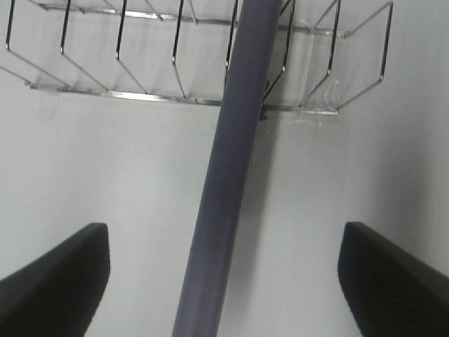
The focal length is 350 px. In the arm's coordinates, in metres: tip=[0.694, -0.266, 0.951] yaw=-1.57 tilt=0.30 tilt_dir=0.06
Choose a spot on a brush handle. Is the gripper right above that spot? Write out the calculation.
Brush handle: pixel (231, 168)
Going straight down, the gripper lands at: (224, 191)
Offset right in the picture ≈ 0.005 m
Offset up in the picture ≈ 0.015 m
Picture right, in the arm's axes = (cos(yaw), sin(yaw)) = (cos(-1.57), sin(-1.57)) = (0.001, -1.000)
Picture up, in the arm's axes = (-sin(yaw), cos(yaw)) = (1.000, 0.001)
Move = offset right × picture right + offset up × picture up = 0.005 × (0.001, -1.000) + 0.015 × (1.000, 0.001) = (0.015, -0.005) m
Goal = tip + move = (0.694, -0.266) + (0.015, -0.005) = (0.709, -0.271) m
Length of the move = √(0.015² + (-0.005)²) = 0.016 m
Lined up (within 0.02 m)? 0.016 < 0.02, so yes
